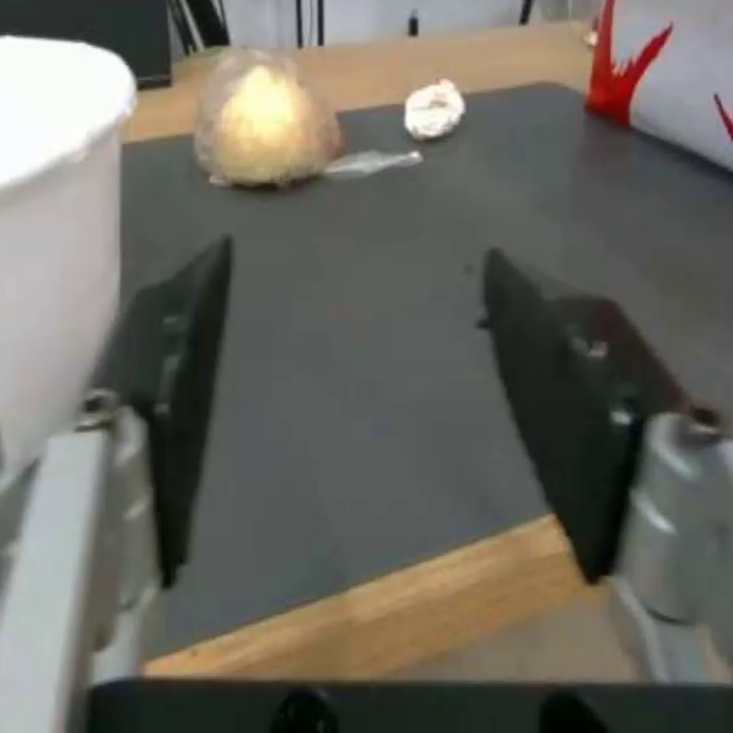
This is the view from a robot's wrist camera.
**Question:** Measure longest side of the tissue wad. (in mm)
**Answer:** 52mm.

